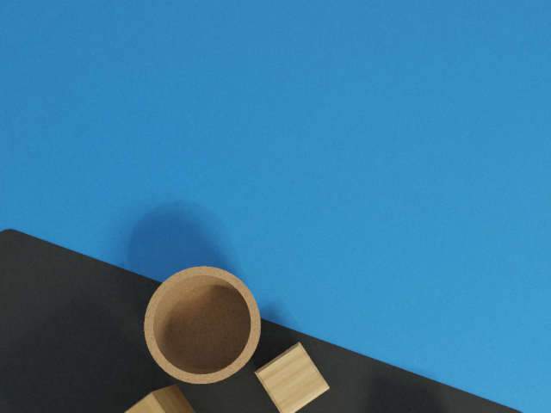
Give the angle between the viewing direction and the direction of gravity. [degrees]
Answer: 12
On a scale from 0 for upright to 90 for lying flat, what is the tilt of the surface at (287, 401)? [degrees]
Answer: 90
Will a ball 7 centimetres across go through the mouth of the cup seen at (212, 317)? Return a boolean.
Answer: False
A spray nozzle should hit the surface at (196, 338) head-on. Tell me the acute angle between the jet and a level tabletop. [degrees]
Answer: 90
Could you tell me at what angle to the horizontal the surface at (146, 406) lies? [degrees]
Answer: 0
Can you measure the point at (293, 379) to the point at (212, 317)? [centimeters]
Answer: 6
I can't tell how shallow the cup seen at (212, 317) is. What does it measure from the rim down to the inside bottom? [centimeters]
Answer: 4
